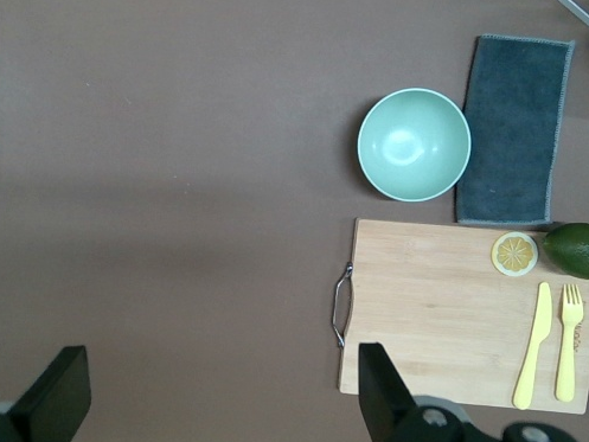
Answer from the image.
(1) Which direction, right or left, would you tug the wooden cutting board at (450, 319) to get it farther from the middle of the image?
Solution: right
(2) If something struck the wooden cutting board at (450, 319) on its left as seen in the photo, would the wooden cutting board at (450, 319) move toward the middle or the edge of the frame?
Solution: the edge
